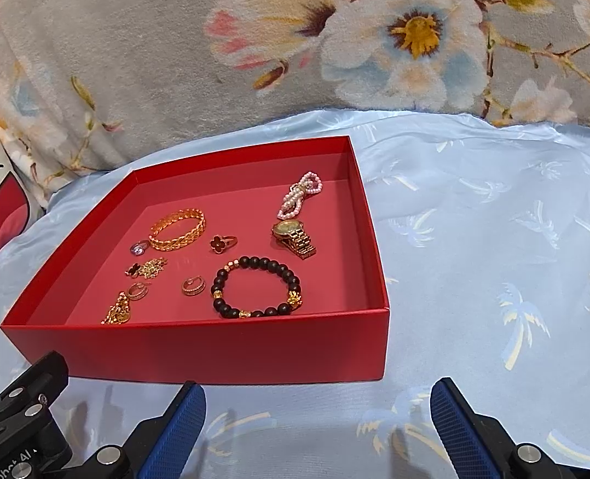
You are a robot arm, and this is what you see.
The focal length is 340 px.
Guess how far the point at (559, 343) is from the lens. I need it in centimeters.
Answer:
14.4 centimeters.
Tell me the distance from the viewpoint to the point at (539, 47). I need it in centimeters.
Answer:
31.6 centimeters.
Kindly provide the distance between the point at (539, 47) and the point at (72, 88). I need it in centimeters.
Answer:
67.0 centimeters.
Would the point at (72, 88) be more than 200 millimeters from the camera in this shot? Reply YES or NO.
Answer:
YES.
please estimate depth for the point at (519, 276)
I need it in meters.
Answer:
0.188 meters.
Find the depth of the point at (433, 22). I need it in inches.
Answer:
13.3 inches.
